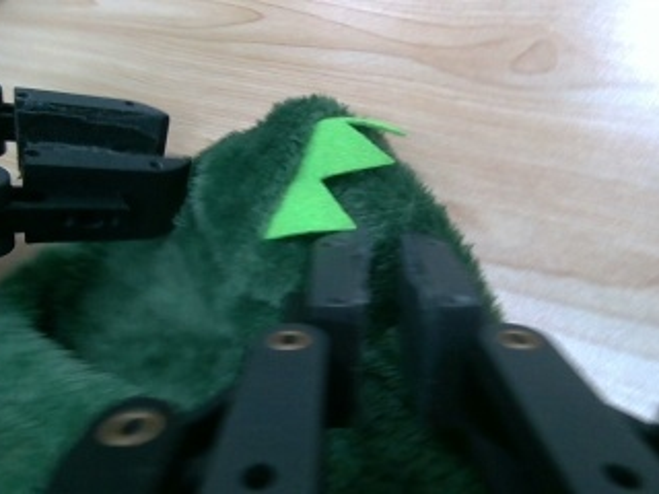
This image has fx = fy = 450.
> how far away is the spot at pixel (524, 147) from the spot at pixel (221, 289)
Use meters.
0.09 m
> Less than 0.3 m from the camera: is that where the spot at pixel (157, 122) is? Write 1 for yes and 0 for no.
1
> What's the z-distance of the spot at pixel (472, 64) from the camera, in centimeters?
14 cm
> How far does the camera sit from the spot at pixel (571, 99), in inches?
5 in
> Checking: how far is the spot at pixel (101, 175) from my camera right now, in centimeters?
10 cm
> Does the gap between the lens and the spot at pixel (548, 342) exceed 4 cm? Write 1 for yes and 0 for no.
1
